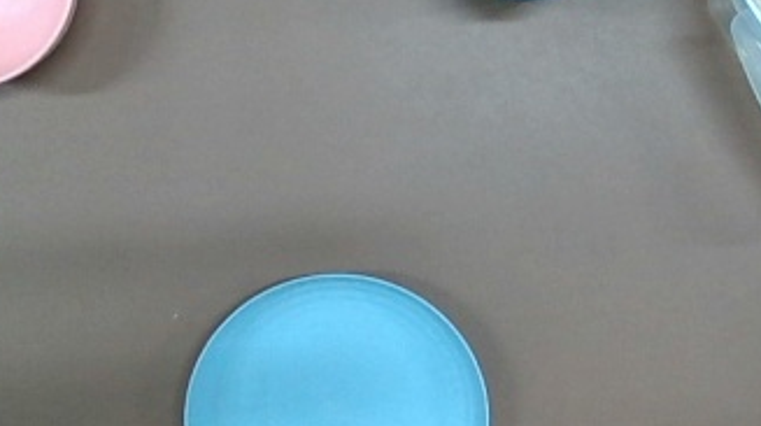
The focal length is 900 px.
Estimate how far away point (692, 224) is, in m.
0.615
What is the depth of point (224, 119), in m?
0.586
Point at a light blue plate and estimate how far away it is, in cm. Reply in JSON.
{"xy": [338, 410], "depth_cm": 61.5}
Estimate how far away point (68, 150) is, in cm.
58.2
